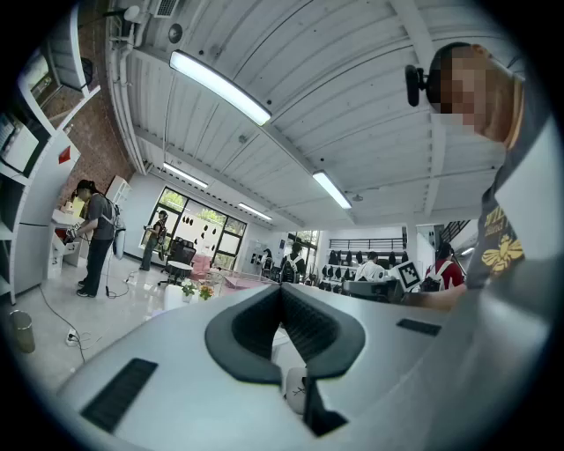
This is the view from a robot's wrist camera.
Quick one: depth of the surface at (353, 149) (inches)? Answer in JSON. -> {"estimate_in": 64.3}
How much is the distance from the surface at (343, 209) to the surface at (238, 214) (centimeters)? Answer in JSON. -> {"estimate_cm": 393.6}
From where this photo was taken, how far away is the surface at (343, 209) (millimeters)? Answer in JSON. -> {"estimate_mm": 3100}
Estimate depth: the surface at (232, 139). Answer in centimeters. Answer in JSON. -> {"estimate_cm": 196.8}
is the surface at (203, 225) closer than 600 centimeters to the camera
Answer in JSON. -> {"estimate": true}
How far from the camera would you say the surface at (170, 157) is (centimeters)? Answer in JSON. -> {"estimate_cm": 261.7}
